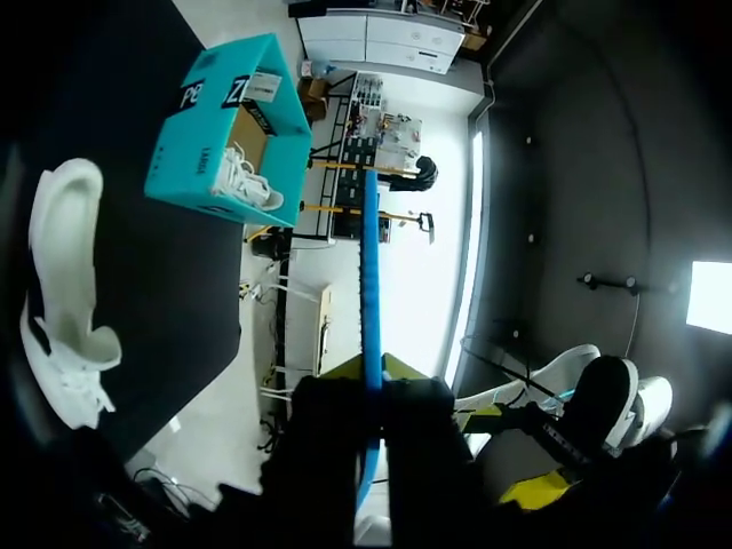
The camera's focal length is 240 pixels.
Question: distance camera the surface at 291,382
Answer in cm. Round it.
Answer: About 328cm from the camera.

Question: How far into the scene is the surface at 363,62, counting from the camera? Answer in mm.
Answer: 2294mm from the camera.

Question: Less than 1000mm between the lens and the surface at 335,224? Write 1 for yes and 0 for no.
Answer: 0

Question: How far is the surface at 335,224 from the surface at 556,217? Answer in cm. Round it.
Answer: Just about 279cm.

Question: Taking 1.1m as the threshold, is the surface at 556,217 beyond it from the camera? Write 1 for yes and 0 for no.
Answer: 1

